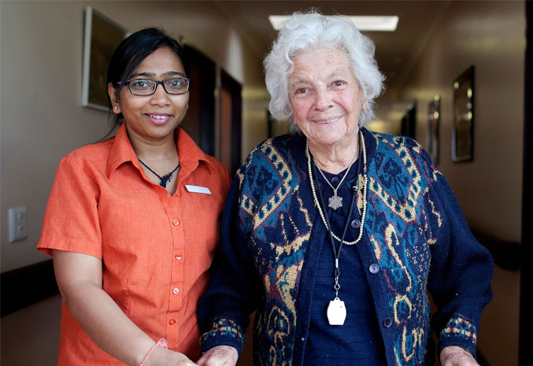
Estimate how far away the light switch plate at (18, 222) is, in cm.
198.4
